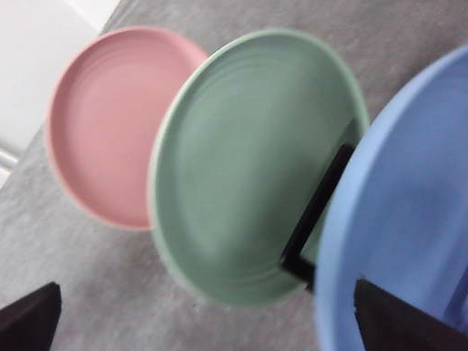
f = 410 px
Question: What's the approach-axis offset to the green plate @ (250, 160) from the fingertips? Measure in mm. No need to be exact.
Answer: 196 millimeters

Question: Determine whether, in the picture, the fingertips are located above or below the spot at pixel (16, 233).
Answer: Below

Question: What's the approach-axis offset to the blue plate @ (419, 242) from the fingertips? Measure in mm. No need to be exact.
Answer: 96 millimeters

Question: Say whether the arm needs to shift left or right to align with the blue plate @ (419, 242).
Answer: Right

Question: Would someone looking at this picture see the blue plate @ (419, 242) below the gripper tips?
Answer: No

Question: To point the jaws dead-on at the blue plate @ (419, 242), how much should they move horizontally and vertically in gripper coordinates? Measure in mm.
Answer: 115 millimeters right; 33 millimeters down

